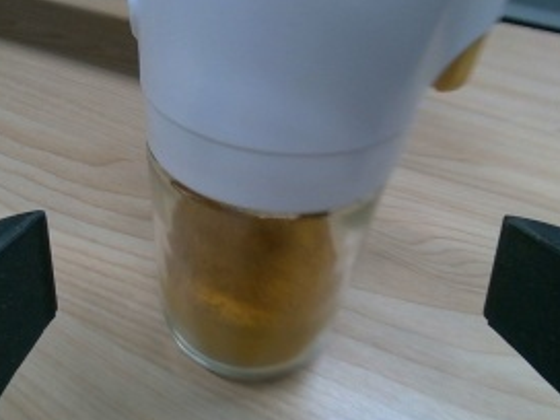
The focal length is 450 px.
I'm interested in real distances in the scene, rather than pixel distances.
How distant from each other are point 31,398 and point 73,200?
104 millimetres

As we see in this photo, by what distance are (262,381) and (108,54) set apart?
0.287 meters

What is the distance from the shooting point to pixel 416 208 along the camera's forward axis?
25.4cm

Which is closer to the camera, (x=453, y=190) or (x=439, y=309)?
(x=439, y=309)

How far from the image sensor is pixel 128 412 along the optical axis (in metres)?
0.153

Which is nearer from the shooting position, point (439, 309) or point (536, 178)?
point (439, 309)

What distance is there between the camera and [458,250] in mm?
235

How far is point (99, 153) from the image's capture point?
25.3 centimetres

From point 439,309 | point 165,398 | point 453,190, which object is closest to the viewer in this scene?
point 165,398

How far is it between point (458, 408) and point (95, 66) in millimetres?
315

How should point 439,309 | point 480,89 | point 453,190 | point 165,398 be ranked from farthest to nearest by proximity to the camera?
1. point 480,89
2. point 453,190
3. point 439,309
4. point 165,398

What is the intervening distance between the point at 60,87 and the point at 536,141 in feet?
1.083

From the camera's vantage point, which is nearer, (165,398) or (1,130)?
(165,398)

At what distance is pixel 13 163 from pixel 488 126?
311 mm

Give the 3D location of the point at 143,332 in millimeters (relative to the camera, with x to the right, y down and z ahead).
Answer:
(-55, 50, 177)

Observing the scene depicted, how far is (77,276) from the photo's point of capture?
19.1 cm

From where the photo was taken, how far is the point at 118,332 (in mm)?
175

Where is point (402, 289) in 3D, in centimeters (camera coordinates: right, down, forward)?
(5.5, 3.6, 21.2)

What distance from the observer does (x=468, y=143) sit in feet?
1.014

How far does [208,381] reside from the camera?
16.6 centimetres

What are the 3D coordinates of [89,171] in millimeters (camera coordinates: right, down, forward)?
(-107, -21, 241)

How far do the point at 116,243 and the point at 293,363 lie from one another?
10.0cm

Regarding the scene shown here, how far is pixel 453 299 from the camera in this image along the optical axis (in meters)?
0.212
